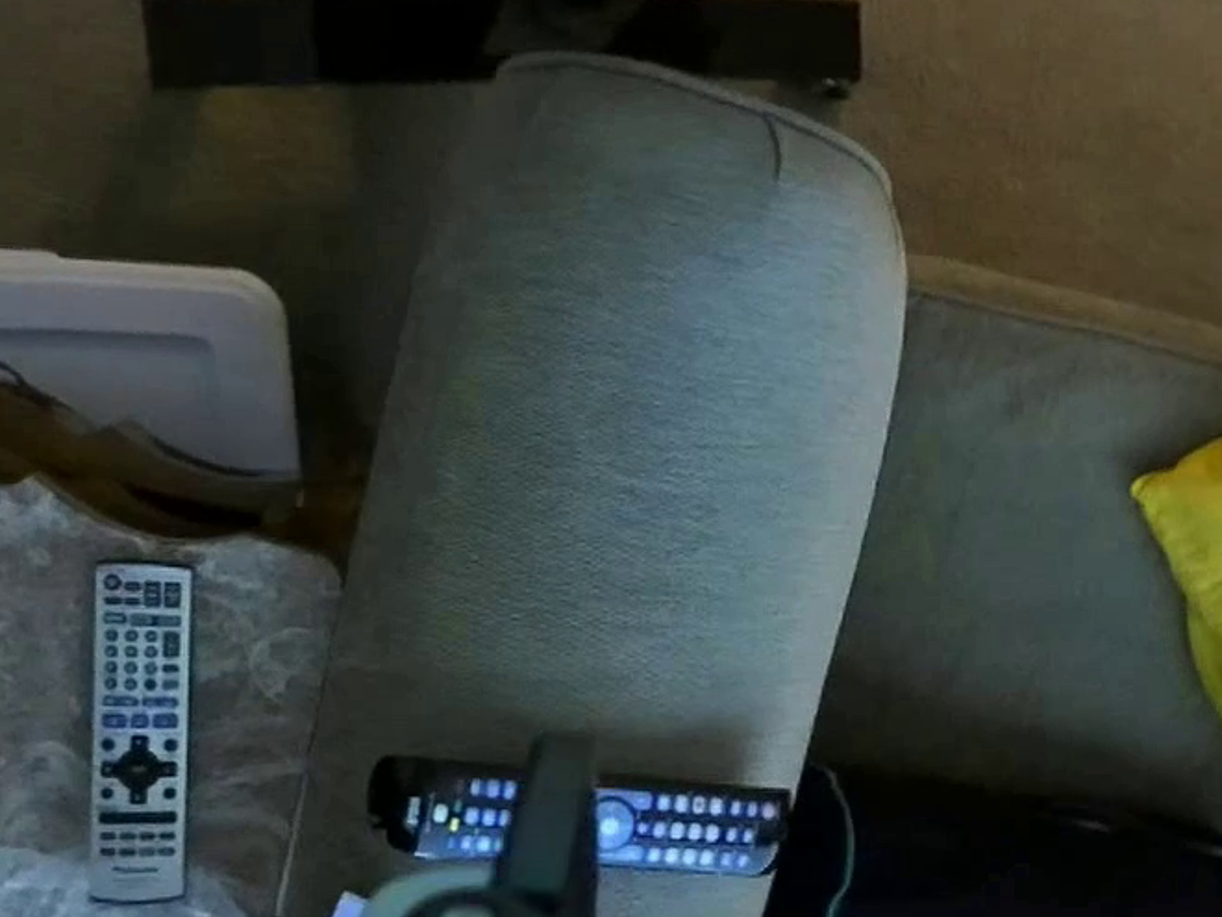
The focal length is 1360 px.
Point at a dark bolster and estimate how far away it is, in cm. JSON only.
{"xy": [1054, 912], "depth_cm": 92.5}
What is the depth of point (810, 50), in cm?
128.5
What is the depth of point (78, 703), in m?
0.769
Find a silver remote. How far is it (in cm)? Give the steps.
Pixel: (139, 738)
Edges: (135, 903), (143, 563)
Span in the image = sqrt((143 - 135)**2 + (903 - 563)**2) = 340 px
Actual span ~ 19.3 cm
Distance = focal length * actual span / span in the image = 1360 * 19.3 / 340 = 77.2 cm
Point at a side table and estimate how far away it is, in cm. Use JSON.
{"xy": [252, 673], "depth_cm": 79.0}
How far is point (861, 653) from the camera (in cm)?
102.8
